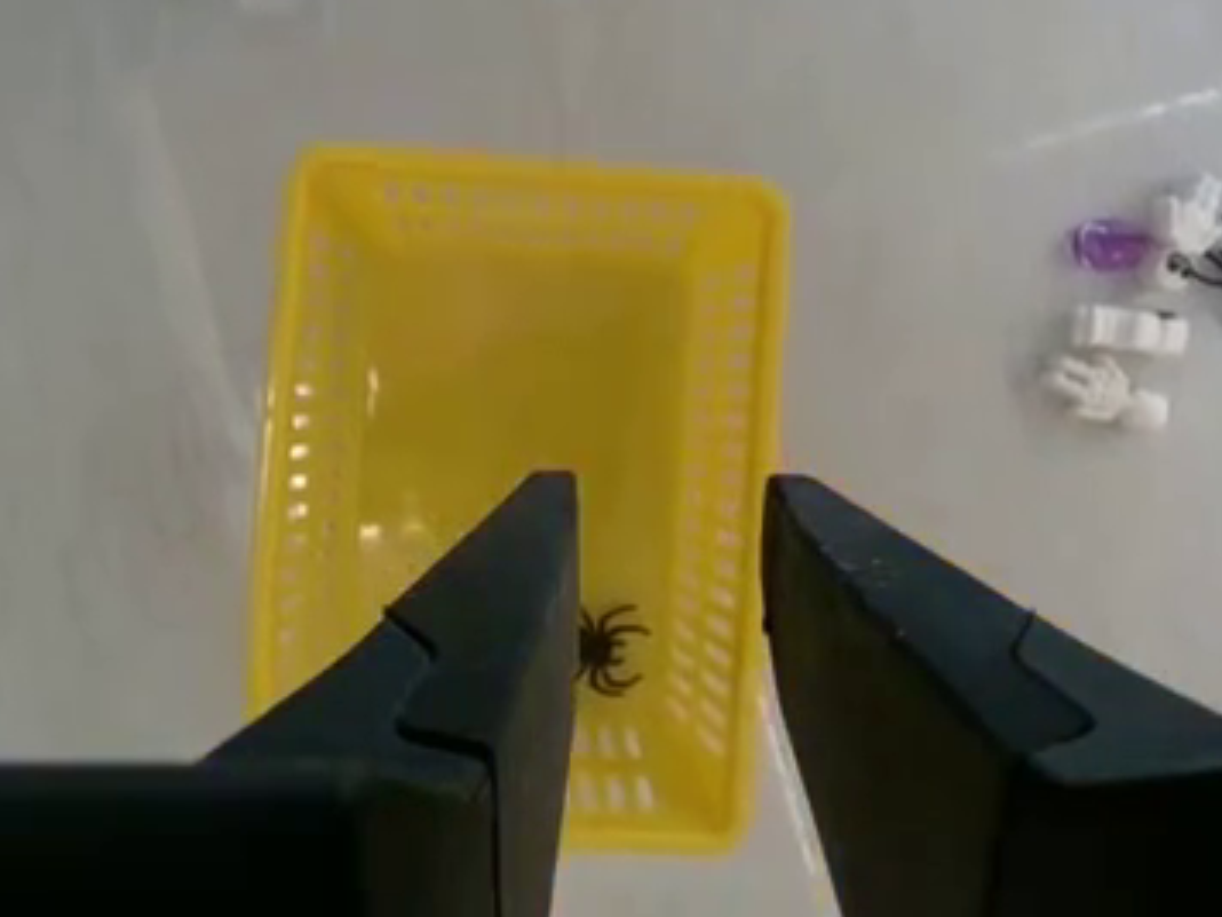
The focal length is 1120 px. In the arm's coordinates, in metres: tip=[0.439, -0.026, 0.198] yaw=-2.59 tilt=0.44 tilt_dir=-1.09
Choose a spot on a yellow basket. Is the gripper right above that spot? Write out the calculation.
Yellow basket: pixel (708, 424)
Going straight down, the gripper lands at: (611, 471)
Gap right in the image ≈ 0.023 m
Gap up in the image ≈ 0.013 m
Image right, in the arm's axes = (cos(yaw), sin(yaw)) = (cos(-2.59), sin(-2.59)) = (-0.852, -0.524)
Image up, in the arm's axes = (-sin(yaw), cos(yaw)) = (0.524, -0.852)
Move = gap right × image right + gap up × image up = 0.023 × (-0.852, -0.524) + 0.013 × (0.524, -0.852) = (-0.013, -0.023) m
New position = tip + move = (0.439, -0.026) + (-0.013, -0.023) = (0.426, -0.049) m
Distance to move = √((-0.013)² + (-0.023)²) = 0.026 m
Lined up (within 0.02 m)? 0.026 ≥ 0.02, so no
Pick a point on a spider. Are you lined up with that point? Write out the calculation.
Spider: pixel (605, 647)
Going straight down, the gripper lands at: (611, 471)
Gap right in the image ≈ -0.002 m
Gap up in the image ≈ -0.047 m
Image right, in the arm's axes = (cos(yaw), sin(yaw)) = (cos(-2.59), sin(-2.59)) = (-0.852, -0.524)
Image up, in the arm's axes = (-sin(yaw), cos(yaw)) = (0.524, -0.852)
Move = gap right × image right + gap up × image up = -0.002 × (-0.852, -0.524) + (-0.047) × (0.524, -0.852) = (-0.023, 0.041) m
New position = tip + move = (0.439, -0.026) + (-0.023, 0.041) = (0.416, 0.015) m
Distance to move = √((-0.023)² + 0.041²) = 0.047 m
Lined up (within 0.02 m)? 0.047 ≥ 0.02, so no
